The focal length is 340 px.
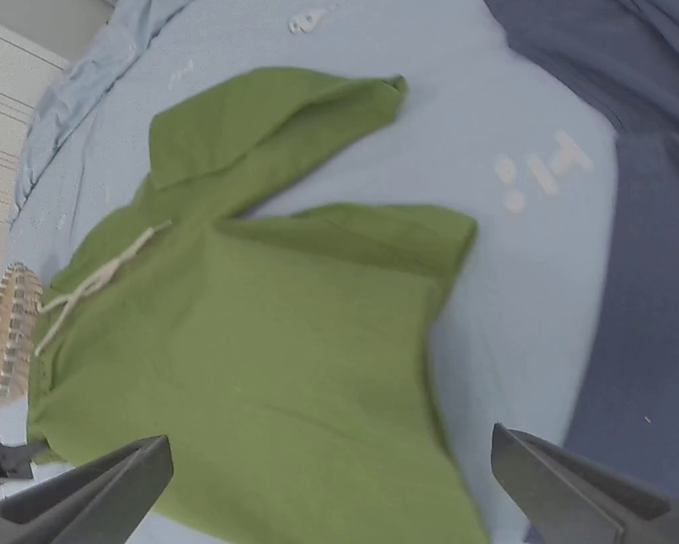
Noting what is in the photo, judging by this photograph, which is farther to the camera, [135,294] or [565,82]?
[135,294]

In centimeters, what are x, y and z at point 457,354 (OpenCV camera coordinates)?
(5.9, 4.1, 16.6)

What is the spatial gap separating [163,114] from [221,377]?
0.277 metres

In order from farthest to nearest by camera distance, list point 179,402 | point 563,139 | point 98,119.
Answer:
point 98,119
point 179,402
point 563,139

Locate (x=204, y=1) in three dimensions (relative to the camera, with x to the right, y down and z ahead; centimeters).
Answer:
(-21.5, -44.1, 44.7)

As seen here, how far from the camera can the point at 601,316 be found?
134 mm

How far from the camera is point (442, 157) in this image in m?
0.192

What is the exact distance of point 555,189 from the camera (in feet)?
0.514

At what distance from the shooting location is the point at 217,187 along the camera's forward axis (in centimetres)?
28.2

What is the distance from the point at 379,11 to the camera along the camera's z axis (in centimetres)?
24.3

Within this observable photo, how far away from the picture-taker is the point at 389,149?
21.2 centimetres

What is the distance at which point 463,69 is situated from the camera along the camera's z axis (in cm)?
19.7

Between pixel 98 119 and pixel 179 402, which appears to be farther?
pixel 98 119

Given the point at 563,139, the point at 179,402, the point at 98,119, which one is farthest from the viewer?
the point at 98,119

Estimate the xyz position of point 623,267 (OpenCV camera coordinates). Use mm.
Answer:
(130, -2, 132)

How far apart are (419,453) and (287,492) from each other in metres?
0.086

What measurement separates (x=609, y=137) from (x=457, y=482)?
0.187m

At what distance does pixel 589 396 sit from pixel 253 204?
0.800 feet

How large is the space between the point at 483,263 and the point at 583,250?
5.0cm

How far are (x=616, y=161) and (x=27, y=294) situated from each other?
2.389 feet

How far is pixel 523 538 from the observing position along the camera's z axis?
12.8 centimetres

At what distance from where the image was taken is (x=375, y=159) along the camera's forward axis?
21.5 cm

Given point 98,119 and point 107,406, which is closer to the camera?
point 107,406
